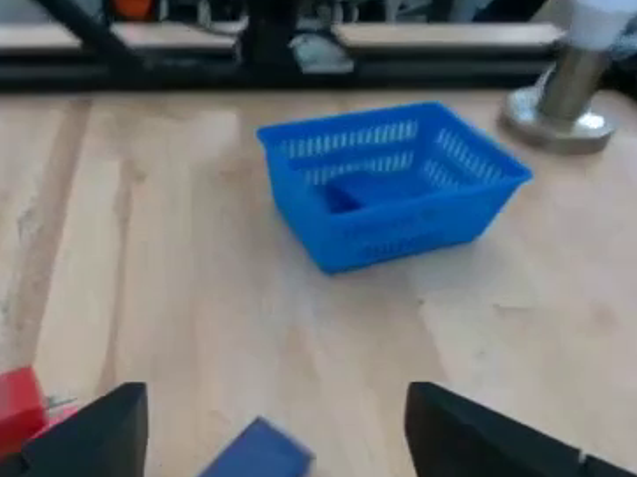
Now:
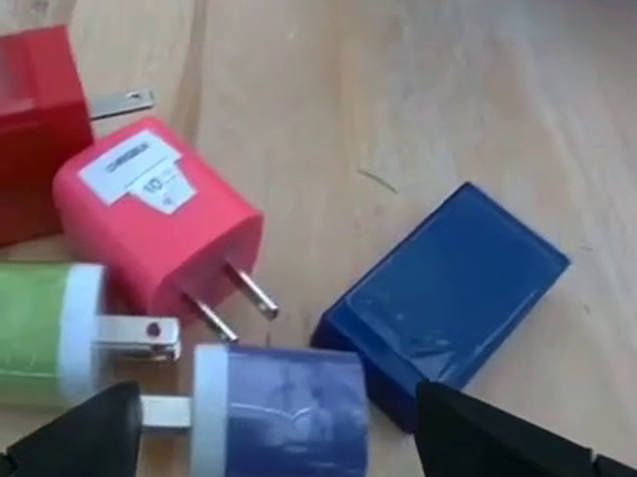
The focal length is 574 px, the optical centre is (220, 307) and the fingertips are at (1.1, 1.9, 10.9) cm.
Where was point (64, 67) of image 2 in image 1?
[31, 389]
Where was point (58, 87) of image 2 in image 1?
[28, 400]
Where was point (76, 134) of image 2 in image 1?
[37, 421]
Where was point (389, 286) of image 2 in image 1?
out of view
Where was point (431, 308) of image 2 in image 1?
out of view
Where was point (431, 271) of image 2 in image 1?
[234, 472]
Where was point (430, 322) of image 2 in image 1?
out of view
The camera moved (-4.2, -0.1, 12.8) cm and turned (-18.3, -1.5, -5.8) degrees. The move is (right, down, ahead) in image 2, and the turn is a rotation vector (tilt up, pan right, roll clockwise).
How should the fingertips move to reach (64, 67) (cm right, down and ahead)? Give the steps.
Match in image 1: (31, 389)
Lens distortion: small
Without the rotation = (31, 389) rotated by (18.3, 1.5, 5.8) degrees = (48, 185)
Shift in y = 185 - 67 = 118 px
Pixels from centre = 185 - 307 = -122 px
Depth = (focal length * move down - pixels from centre * move ahead) / shift = (574 * (-0.1) - (-122) * 12.8) / 118 = (-57.4 - (-1561.6)) / 118 = 1504.2 / 118 = 12.7 cm
Right of the camera = (x - centre x) * depth / focal length = (64 - 220) * 12.7 / 574 = -3.5 cm
Down from the camera = (y - centre y) * depth / focal length = (67 - 307) * 12.7 / 574 = -5.3 cm
Offset = (right, down, depth) - fingertips = (-3.5, -5.3, 12.7) - (1.1, 1.9, 10.9) = (-4.6, -7.2, 1.8) cm
Would the fingertips close on that exact spot? no
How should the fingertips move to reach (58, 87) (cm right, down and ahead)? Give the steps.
Match in image 1: (28, 400)
Lens distortion: small
Without the rotation = (28, 400) rotated by (18.3, 1.5, 5.8) degrees = (45, 196)
Shift in y = 196 - 87 = 109 px
Pixels from centre = 196 - 307 = -111 px
Depth = (focal length * move down - pixels from centre * move ahead) / shift = (574 * (-0.1) - (-111) * 12.8) / 109 = (-57.4 - (-1420.8)) / 109 = 1363.4 / 109 = 12.5 cm
Right of the camera = (x - centre x) * depth / focal length = (58 - 220) * 12.5 / 574 = -3.5 cm
Down from the camera = (y - centre y) * depth / focal length = (87 - 307) * 12.5 / 574 = -4.8 cm
Offset = (right, down, depth) - fingertips = (-3.5, -4.8, 12.5) - (1.1, 1.9, 10.9) = (-4.6, -6.7, 1.6) cm
Would the fingertips close on that exact spot? no
